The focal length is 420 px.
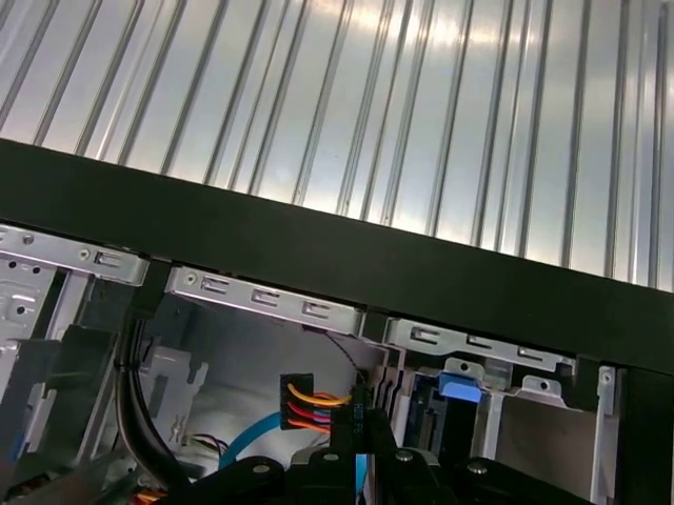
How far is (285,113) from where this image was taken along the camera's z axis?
388mm

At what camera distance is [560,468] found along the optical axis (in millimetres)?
208

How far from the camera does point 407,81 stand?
40.0 cm

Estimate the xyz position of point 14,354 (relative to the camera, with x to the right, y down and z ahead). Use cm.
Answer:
(-11.0, 3.3, 14.0)

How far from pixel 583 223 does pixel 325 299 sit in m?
0.31

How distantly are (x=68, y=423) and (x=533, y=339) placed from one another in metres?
0.21

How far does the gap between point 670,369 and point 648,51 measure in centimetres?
39.7

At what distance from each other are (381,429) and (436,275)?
0.227 ft

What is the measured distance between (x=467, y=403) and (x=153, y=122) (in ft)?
1.17

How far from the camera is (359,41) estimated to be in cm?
40.7

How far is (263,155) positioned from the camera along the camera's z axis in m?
0.38

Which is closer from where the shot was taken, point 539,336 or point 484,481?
point 484,481

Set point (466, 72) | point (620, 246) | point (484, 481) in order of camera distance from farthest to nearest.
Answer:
1. point (466, 72)
2. point (620, 246)
3. point (484, 481)

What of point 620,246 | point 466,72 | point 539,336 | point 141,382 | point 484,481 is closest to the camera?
point 484,481

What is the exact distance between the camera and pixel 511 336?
0.561ft

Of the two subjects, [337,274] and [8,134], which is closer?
[337,274]

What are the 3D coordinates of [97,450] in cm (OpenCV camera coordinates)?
(-12.9, 10.5, 22.2)

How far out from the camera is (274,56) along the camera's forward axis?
15.78 inches

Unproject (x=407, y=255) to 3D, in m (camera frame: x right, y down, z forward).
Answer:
(0.030, -0.001, 0.177)

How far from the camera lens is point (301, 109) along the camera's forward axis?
0.39 m

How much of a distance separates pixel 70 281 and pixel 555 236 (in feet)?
1.20

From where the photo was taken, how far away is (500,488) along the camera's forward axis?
9.8 centimetres

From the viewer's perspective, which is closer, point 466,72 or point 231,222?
point 231,222
